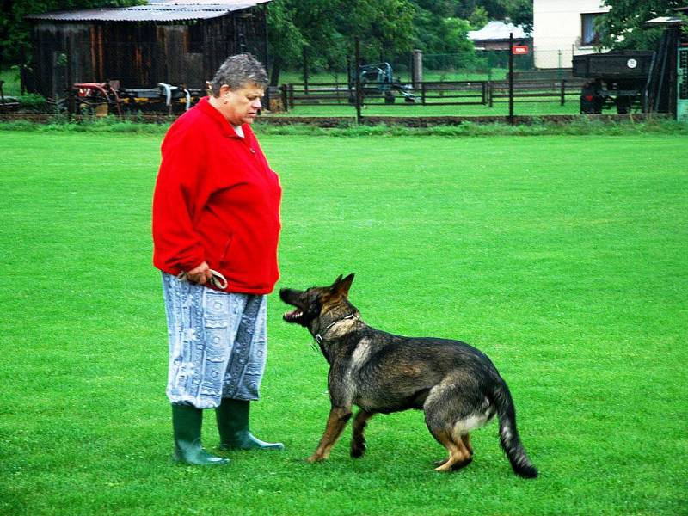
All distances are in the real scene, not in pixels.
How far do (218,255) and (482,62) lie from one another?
51226mm

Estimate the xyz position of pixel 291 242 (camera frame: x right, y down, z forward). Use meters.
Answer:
(-0.65, -0.19, 11.62)

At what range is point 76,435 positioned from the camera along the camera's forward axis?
17.9ft

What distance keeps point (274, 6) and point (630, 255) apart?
40.2 metres

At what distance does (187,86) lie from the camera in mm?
31625

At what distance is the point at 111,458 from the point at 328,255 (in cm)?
585

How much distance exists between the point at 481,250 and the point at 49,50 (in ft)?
81.6

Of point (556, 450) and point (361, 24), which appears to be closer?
point (556, 450)

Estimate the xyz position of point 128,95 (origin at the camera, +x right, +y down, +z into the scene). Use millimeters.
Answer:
(-6713, -5052, 29703)

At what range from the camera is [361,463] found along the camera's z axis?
511 centimetres

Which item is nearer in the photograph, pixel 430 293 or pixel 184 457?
pixel 184 457

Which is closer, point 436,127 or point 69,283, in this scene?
point 69,283

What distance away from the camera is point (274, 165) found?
18391mm

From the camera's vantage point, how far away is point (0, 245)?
1138 centimetres

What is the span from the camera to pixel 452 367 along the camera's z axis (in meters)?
4.82

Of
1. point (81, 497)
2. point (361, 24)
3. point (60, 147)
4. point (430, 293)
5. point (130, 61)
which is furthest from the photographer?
point (361, 24)

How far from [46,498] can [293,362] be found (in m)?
2.85

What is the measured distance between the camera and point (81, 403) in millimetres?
6074

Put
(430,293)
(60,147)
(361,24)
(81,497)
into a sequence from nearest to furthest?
1. (81,497)
2. (430,293)
3. (60,147)
4. (361,24)

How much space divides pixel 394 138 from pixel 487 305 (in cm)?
1574

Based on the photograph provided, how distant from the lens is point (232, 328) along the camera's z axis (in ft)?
16.3

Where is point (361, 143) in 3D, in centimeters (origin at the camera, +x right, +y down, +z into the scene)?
(43, -277, 2303)

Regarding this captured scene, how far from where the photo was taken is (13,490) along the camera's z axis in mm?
4520
